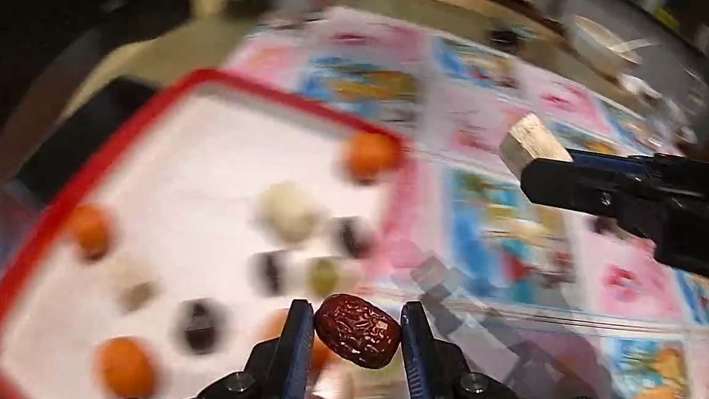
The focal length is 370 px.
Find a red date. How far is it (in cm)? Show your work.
Position in the image: (352, 328)
Edge pixels: (319, 308), (394, 353)
Apparent span = sqrt((394 - 319)^2 + (353 - 308)^2) = 87 px
Physical span ≈ 2.8 cm
Depth = focal length * physical span / apparent span = 370 * 2.8 / 87 = 11.9 cm
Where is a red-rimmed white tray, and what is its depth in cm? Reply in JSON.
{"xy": [180, 180], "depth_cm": 25.6}
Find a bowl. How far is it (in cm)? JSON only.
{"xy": [592, 40], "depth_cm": 60.7}
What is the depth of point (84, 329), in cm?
17.7
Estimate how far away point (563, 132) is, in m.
0.42
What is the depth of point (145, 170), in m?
0.26
